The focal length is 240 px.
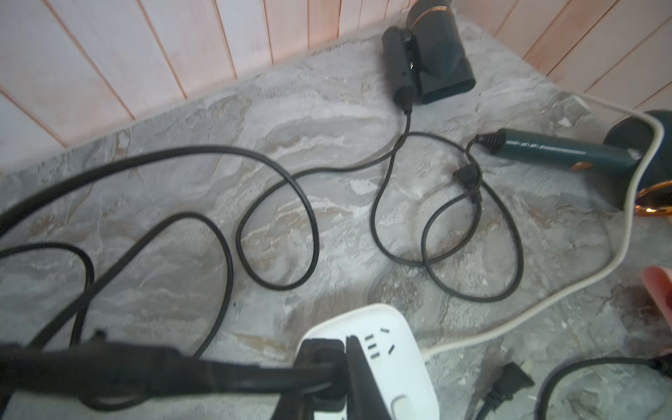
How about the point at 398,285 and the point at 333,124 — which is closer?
the point at 398,285

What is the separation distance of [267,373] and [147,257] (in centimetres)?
21.9

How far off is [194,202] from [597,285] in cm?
44.7

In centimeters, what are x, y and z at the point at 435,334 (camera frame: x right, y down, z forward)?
(10.0, 10.5, 22.1)

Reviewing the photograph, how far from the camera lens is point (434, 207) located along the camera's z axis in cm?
27.6

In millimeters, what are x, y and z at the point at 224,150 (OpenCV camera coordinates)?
(-124, -71, 276)

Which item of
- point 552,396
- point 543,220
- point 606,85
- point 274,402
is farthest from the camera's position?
point 606,85

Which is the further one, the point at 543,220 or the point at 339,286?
the point at 543,220

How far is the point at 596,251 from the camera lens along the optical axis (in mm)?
277

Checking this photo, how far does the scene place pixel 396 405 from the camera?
16.9cm

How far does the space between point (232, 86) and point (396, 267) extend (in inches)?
11.88

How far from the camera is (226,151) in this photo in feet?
0.90

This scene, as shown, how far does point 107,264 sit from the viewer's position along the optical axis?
214mm

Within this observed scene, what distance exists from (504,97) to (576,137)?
11.5 cm

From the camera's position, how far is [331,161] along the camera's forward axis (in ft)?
0.94

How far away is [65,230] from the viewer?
22.2 cm

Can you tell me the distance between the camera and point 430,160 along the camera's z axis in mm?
303
